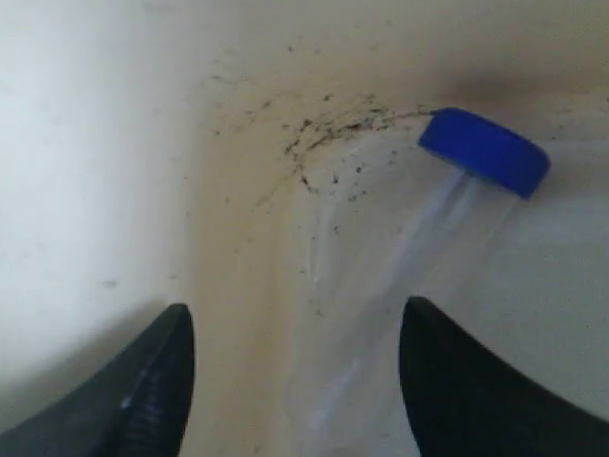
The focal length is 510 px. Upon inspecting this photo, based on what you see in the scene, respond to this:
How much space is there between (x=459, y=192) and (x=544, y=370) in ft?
0.188

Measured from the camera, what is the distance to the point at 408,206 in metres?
0.168

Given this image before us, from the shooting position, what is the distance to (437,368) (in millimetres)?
93

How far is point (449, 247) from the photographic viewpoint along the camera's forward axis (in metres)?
0.165

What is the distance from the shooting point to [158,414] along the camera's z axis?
0.075m

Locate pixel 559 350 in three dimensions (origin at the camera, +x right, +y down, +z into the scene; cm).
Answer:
(7.4, 3.5, 15.2)

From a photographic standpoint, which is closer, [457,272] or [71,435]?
[71,435]

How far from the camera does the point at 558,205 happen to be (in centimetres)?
15.3

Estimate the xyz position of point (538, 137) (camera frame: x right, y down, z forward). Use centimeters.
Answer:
(7.1, -2.8, 15.5)

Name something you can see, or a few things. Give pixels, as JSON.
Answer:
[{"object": "blue-capped tube", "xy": [485, 151]}]

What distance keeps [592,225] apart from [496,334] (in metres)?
0.042

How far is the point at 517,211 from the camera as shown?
0.157m

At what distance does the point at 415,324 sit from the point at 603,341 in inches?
2.96

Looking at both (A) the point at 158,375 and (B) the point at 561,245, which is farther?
(B) the point at 561,245

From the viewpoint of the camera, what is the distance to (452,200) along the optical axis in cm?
16.4

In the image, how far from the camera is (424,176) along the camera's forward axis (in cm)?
16.6

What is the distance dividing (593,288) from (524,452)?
100 millimetres
